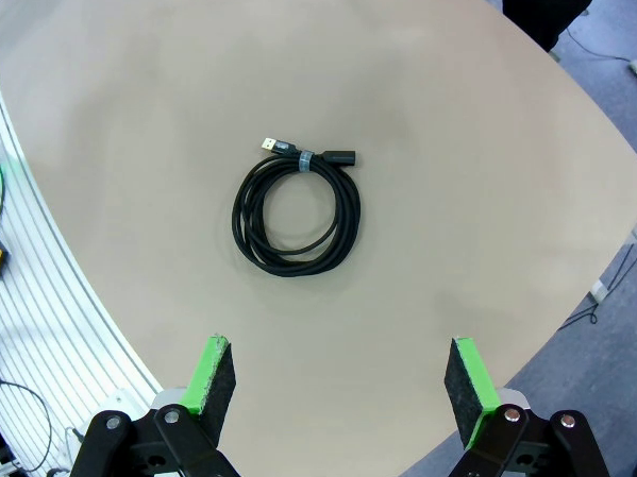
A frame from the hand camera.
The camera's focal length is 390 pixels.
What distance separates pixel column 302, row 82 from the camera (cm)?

40.5

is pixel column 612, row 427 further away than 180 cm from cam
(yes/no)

no

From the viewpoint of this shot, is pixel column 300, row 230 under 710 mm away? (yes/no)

yes

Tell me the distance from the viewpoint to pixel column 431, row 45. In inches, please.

15.6

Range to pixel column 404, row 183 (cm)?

38.1

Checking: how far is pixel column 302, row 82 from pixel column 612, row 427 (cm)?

164.0

